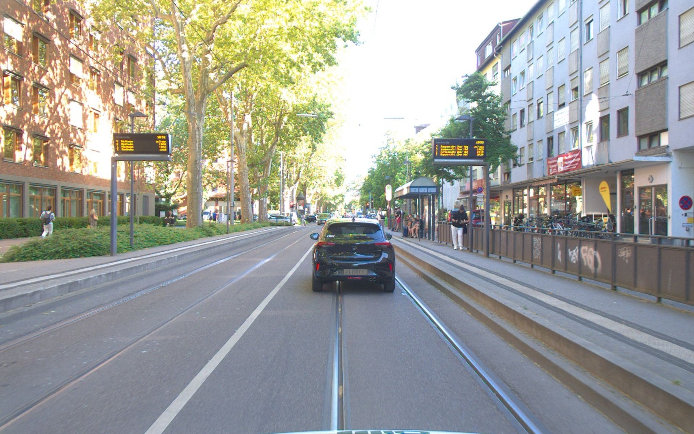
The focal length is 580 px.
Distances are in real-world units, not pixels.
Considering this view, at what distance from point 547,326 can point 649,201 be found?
23.7 metres

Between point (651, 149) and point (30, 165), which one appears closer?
point (651, 149)

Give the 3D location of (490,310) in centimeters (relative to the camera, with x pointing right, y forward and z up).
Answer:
(202, 858, -135)

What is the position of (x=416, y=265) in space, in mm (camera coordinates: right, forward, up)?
(1779, 16308, -1374)

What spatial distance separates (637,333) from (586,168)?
24924mm

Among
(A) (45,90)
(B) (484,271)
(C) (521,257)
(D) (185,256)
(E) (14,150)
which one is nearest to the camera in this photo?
(B) (484,271)

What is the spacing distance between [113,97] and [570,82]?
36.2 m

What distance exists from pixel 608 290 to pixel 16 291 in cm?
961

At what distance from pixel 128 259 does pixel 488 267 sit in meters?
9.43

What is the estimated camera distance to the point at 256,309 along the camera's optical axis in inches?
374

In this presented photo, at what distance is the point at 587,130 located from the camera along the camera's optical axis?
33118 millimetres

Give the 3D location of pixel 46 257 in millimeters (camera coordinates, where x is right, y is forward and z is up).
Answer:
(-9175, 17498, -1248)

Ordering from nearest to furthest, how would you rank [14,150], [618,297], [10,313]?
[10,313]
[618,297]
[14,150]

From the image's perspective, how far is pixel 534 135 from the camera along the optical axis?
4169 cm

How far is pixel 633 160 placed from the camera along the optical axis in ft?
80.6

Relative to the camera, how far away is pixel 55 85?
3894 cm

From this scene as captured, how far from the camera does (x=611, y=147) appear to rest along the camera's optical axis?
97.7ft

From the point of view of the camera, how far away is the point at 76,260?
53.5 feet

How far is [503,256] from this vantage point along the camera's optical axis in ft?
57.2

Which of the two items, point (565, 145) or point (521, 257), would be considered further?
point (565, 145)

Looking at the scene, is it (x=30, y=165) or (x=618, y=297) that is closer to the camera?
(x=618, y=297)

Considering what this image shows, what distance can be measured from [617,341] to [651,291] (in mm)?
3900

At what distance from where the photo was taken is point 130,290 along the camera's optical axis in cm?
1194
